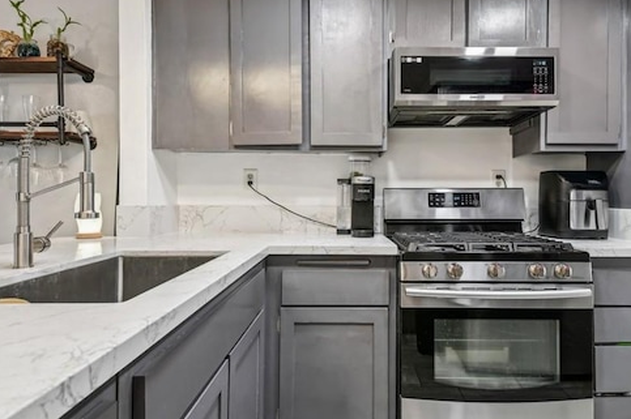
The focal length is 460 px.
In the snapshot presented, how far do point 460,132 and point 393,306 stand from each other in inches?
44.4

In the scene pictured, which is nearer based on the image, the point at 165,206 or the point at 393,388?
the point at 393,388

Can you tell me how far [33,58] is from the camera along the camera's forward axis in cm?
233

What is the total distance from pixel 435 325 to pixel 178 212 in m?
1.53

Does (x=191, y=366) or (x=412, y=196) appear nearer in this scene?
(x=191, y=366)

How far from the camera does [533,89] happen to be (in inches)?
79.7

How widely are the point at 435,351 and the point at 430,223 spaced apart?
0.80 m

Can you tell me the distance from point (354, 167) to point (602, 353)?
1.44 metres

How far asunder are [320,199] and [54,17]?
1.73 m

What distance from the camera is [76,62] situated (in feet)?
8.02

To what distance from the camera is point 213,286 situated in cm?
106

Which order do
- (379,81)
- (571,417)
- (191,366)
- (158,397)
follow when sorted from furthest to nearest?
(379,81), (571,417), (191,366), (158,397)

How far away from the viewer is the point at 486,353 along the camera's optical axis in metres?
1.81

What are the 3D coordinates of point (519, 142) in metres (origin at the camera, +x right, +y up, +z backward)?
(1.10, 0.36, -2.43)

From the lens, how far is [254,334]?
5.41ft

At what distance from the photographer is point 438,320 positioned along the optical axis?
5.99ft

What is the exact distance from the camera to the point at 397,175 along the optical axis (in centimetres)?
254

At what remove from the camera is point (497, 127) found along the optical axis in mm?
2503

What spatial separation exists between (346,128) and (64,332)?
1765 millimetres

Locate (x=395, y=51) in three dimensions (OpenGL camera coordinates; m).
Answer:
(0.37, 0.72, -2.10)

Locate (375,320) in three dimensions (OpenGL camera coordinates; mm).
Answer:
(254, -465, -1927)

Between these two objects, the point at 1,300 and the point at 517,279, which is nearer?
the point at 1,300

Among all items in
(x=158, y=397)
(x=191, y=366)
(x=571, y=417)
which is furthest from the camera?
(x=571, y=417)
